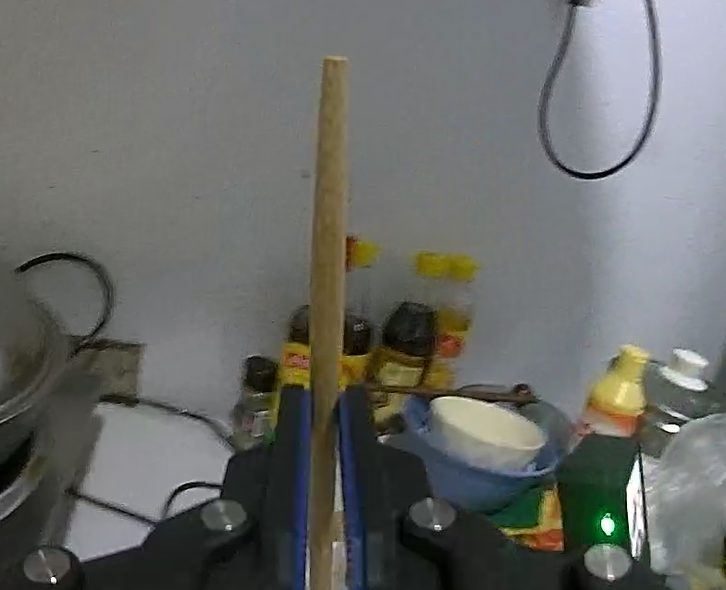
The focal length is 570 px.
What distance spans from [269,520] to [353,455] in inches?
0.83

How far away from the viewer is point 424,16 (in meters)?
0.587

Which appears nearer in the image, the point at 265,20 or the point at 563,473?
the point at 563,473

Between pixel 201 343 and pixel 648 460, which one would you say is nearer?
pixel 648 460

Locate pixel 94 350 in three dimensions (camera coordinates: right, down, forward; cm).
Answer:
(-30.9, 6.9, 60.6)

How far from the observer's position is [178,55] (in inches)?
21.07

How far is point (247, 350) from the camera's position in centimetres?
66.6

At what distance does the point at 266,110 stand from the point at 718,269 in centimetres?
77.3

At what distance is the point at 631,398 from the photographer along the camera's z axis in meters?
0.466

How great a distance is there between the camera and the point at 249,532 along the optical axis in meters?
0.079

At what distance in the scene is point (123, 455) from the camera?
543 mm

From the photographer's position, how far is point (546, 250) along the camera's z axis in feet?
2.378

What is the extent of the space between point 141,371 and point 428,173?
0.413 meters

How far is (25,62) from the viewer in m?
0.490

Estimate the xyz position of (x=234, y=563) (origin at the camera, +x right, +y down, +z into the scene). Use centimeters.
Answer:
(-1.8, 3.9, 7.4)

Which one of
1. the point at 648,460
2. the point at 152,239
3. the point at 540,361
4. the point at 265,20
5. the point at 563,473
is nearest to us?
the point at 563,473

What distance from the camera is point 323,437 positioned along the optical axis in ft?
0.402

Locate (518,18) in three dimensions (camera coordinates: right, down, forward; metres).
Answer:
(0.195, -0.330, 0.615)

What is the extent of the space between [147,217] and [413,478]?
55.9 cm

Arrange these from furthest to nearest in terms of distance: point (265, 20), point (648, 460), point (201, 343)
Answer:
1. point (201, 343)
2. point (265, 20)
3. point (648, 460)

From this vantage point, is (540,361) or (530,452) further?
(540,361)

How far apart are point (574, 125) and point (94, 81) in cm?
58.1

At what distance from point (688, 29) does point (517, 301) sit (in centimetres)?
49.2
